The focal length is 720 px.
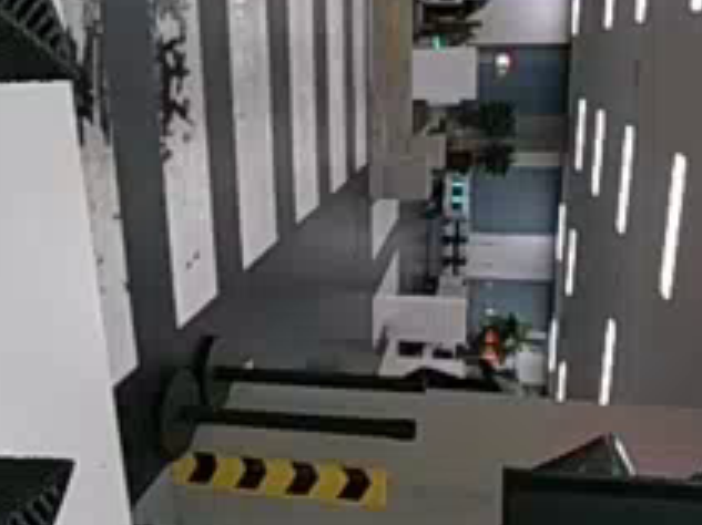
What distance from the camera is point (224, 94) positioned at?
304.0cm

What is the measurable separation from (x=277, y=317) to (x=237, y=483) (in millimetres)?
1454

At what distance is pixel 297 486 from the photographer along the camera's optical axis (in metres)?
2.551

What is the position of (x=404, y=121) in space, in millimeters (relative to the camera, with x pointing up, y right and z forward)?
(1481, 553, 7598)

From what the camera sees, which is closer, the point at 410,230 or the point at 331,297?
the point at 331,297

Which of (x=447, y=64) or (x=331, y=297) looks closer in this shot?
(x=331, y=297)

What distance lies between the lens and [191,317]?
9.166 feet

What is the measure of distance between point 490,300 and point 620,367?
271.76 inches

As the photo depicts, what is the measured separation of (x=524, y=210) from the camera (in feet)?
47.833

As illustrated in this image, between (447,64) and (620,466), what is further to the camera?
(447,64)

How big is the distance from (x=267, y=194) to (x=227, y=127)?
25.54 inches

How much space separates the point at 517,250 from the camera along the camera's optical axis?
14765 millimetres

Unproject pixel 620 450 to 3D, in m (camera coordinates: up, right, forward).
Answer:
(-0.494, 0.705, 1.898)

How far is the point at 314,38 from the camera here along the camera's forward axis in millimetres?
4466

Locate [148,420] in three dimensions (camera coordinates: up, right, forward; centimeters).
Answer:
(-54.2, -69.4, 244.3)

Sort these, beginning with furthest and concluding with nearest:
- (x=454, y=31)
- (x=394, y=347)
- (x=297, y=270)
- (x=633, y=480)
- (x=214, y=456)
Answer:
(x=454, y=31) > (x=394, y=347) > (x=297, y=270) > (x=214, y=456) > (x=633, y=480)

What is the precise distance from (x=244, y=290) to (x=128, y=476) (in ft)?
4.078

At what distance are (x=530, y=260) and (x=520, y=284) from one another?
0.524 meters

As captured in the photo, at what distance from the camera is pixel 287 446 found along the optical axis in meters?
2.766

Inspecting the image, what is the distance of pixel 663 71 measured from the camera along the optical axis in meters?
6.861

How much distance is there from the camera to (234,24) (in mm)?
3125

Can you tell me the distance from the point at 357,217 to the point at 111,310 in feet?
13.480

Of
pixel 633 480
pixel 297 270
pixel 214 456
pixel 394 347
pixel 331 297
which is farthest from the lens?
pixel 394 347
